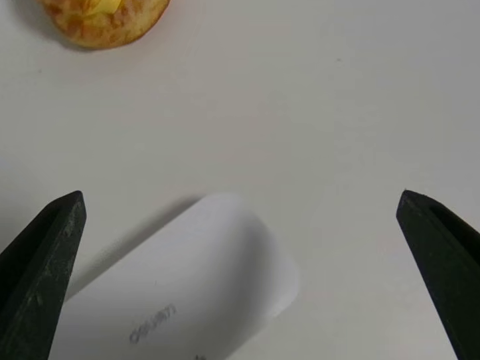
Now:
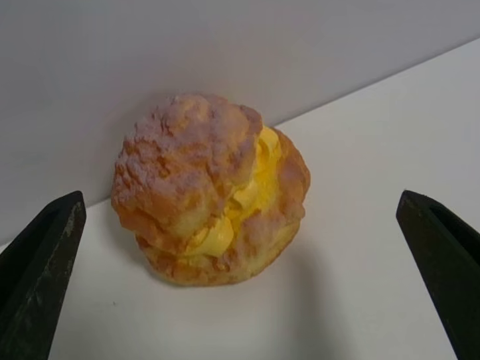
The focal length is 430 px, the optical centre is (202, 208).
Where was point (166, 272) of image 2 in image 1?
[76, 34]
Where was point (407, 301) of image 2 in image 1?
[252, 40]
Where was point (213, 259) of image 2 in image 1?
[110, 16]
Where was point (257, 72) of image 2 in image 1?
out of view
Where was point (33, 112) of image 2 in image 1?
out of view
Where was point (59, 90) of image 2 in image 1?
out of view
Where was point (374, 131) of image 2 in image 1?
out of view
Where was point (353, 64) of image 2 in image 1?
out of view
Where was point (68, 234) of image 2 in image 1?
on the gripper
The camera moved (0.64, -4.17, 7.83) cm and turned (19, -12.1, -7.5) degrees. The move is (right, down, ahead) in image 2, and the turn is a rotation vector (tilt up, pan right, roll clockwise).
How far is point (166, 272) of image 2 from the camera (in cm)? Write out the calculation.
In image 1: (76, 34)
Lens distortion: small
Without the rotation = (76, 34) rotated by (-19, 12.1, 7.5) degrees = (189, 181)
Parallax in y = 181 - 272 = -91 px
Pixels from centre = 181 - 208 = -27 px
Depth = (focal length * move down - pixels from centre * move ahead) / parallax = (430 * (-4.17) - (-27) * 7.83) / (-91) = (-1793.1 - (-211.41)) / (-91) = -1581.69 / (-91) = 17.4 cm
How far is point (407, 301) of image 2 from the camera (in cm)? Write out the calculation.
In image 1: (252, 40)
Lens distortion: small
Without the rotation = (252, 40) rotated by (-19, 12.1, 7.5) degrees = (354, 200)
Parallax in y = 200 - 301 = -101 px
Pixels from centre = 200 - 208 = -8 px
Depth = (focal length * move down - pixels from centre * move ahead) / parallax = (430 * (-4.17) - (-8) * 7.83) / (-101) = (-1793.1 - (-62.64)) / (-101) = -1730.46 / (-101) = 17.1 cm
